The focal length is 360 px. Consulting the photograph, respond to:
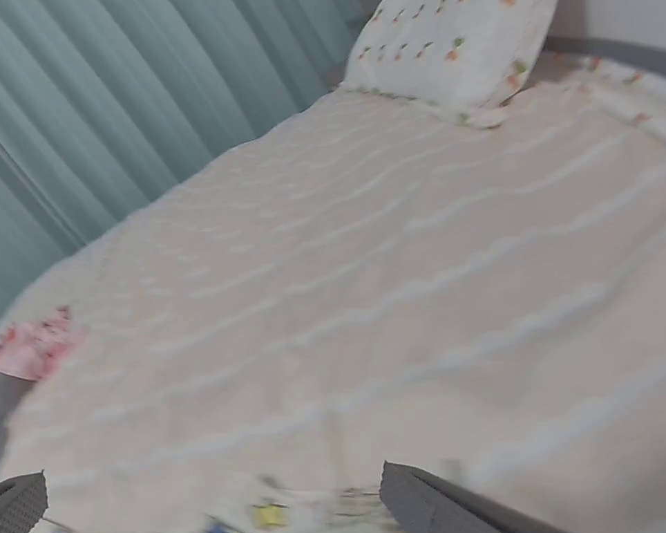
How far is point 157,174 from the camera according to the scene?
139.3 cm

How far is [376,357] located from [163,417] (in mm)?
208

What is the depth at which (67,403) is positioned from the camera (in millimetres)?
368

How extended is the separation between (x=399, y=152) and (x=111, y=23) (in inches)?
50.80

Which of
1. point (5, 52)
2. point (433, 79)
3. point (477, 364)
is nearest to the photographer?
point (477, 364)

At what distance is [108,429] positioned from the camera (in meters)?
0.306

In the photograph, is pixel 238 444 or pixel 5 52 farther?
pixel 5 52

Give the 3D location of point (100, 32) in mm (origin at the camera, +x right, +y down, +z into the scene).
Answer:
(-812, -952, 1056)

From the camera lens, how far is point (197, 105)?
4.305ft

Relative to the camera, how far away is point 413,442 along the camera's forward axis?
8.32 inches

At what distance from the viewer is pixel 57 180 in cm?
125.7

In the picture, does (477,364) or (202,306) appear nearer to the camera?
(477,364)

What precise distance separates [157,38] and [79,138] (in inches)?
21.12

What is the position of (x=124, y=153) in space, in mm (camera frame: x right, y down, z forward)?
(-844, -502, 1304)

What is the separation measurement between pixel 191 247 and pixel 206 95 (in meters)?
0.978

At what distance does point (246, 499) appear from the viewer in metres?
0.204

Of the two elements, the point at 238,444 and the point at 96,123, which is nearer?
the point at 238,444

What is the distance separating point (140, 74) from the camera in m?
1.184

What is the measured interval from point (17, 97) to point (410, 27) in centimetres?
149.6

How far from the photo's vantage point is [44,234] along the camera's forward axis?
133.1 cm

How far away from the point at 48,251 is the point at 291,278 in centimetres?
164.4

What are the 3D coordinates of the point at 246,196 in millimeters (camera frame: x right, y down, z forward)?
(-163, -139, 692)

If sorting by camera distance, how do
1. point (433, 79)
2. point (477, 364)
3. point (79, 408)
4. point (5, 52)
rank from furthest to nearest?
point (5, 52), point (433, 79), point (79, 408), point (477, 364)
